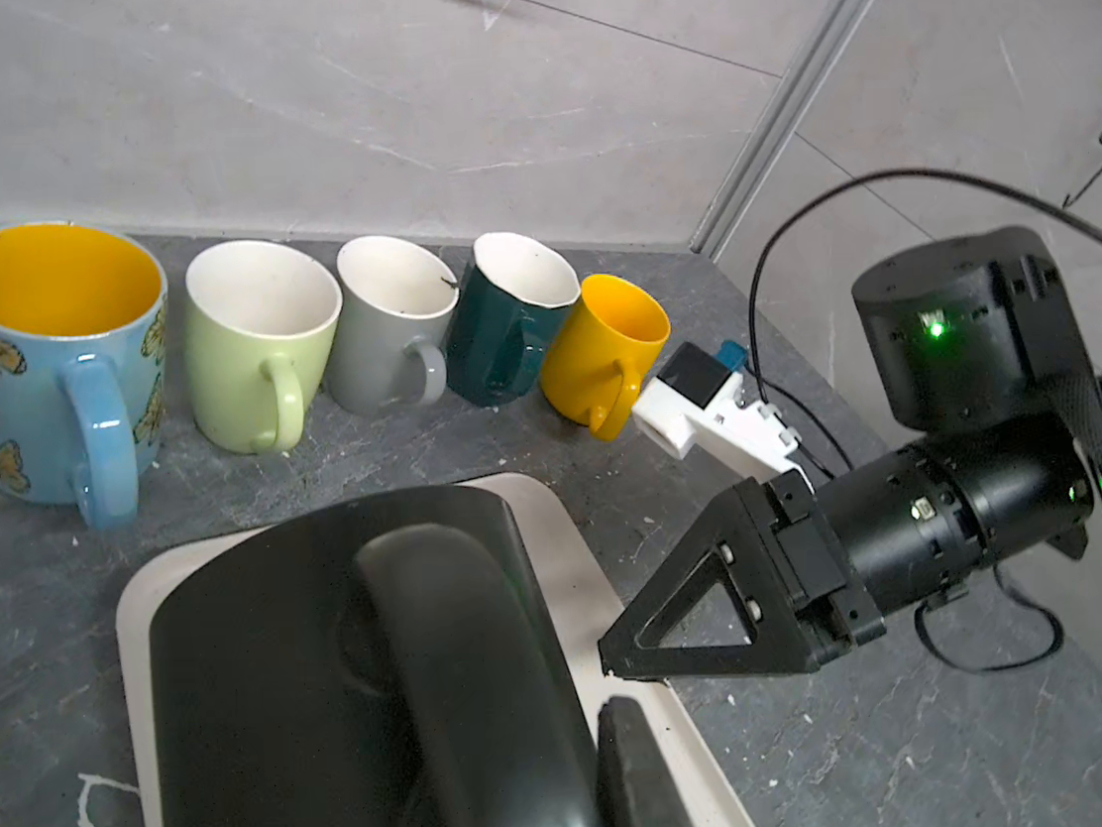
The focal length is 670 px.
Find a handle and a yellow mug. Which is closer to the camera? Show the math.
Handle: pixel (89, 383), depth ≈ 29.0 cm
Yellow mug: pixel (605, 350), depth ≈ 51.2 cm
Compare the depths: 29.0 < 51.2
Answer: handle
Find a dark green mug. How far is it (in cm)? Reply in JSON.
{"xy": [480, 366], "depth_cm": 49.8}
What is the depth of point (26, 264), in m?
0.328
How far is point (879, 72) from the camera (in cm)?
79.4
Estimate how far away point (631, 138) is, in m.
0.782
